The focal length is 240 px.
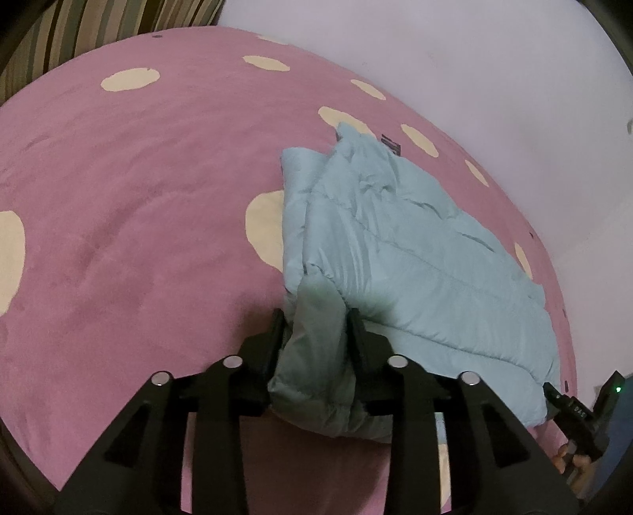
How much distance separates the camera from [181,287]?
129mm

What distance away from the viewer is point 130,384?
0.286 ft

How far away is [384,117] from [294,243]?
1.443ft

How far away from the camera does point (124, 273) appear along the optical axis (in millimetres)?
115

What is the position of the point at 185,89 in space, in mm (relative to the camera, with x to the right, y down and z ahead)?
(-175, -223, 236)

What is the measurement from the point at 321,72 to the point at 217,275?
1.879 feet

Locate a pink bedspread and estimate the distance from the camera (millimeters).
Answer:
(138, 197), 141 millimeters

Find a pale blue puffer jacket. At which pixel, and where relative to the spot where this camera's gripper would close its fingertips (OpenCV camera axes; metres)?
[415,258], offset (0.075, -0.033, 0.041)

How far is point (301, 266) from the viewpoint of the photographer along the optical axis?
0.467 feet

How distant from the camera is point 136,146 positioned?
0.16m

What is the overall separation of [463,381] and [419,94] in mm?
826

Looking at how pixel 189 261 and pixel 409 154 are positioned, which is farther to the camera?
pixel 409 154

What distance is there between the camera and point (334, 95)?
401 millimetres

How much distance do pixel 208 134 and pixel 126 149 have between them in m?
0.09

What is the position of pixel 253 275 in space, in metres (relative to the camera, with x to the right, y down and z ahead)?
(-0.040, 0.013, 0.154)

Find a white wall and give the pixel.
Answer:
[474, 59]

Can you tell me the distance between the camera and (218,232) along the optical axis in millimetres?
159

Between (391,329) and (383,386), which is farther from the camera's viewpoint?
(391,329)

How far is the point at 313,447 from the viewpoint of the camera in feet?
0.36

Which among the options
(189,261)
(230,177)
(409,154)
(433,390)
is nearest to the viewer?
(433,390)
